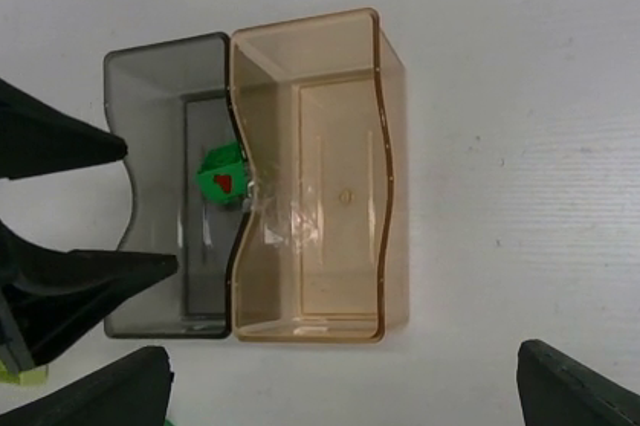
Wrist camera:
1. L/R offset to the adjoining pale orange container at 318,83 from the tips, in inches?
0.8 inches left.
2. Question for the scene: gripper goes 5 inches ahead in its facing direction — is the adjoining pale orange container at 318,83 still beyond it? Return a boolean.
True
